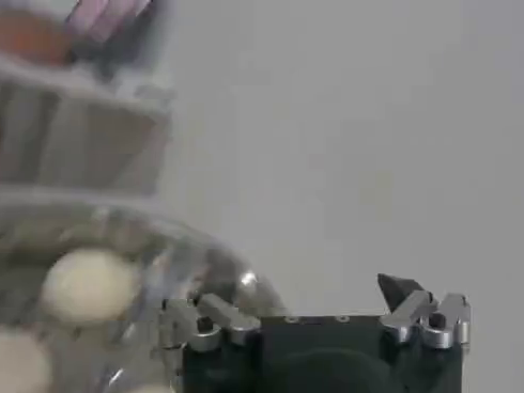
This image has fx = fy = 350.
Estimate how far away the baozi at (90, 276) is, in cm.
30.8
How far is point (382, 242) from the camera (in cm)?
49.9
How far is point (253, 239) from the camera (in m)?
0.650
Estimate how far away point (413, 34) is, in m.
0.484
